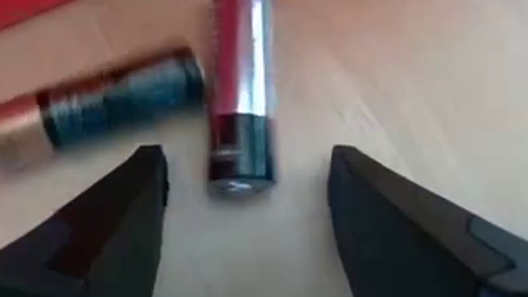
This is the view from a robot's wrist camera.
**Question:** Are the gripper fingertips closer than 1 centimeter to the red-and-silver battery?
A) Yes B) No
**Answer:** B

